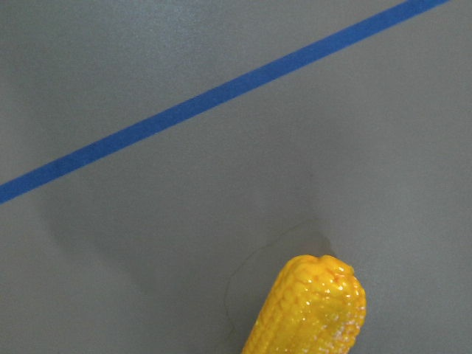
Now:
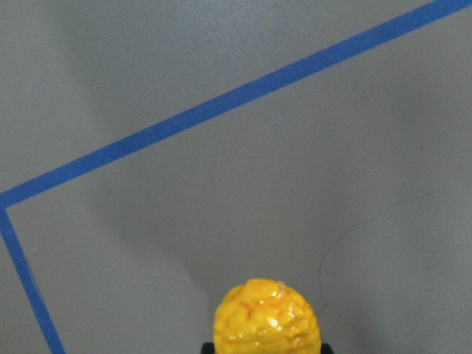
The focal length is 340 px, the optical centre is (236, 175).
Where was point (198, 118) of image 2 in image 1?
[99, 153]
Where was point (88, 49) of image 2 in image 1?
out of view
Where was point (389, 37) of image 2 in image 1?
[278, 75]
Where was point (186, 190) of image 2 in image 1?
[90, 225]
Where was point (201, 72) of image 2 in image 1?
[101, 108]
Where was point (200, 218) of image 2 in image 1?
[106, 253]
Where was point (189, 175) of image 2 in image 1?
[93, 210]
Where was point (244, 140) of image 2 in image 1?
[146, 173]
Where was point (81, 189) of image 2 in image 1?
out of view
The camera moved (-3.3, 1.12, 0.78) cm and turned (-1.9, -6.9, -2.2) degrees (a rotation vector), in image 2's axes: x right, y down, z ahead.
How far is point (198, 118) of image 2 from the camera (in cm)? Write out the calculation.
Same point in image 1: (99, 153)
Lens distortion: small
Corrected for the turn = (99, 153) rotated by (1.9, 6.9, 2.2) degrees = (145, 138)
Shift in x = 145 - 198 = -53 px
Pixels from centre = 145 - 236 = -91 px
Depth = (focal length * move right - pixels from centre * move ahead) / shift = (340 * (-3.3) - (-91) * 0.78) / (-53) = (-1122 - (-70.98)) / (-53) = -1051.02 / (-53) = 19.8 cm
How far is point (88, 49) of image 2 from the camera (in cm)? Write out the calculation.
Same point in image 1: out of view, so can't triangulate
Depth: about 20.4 cm
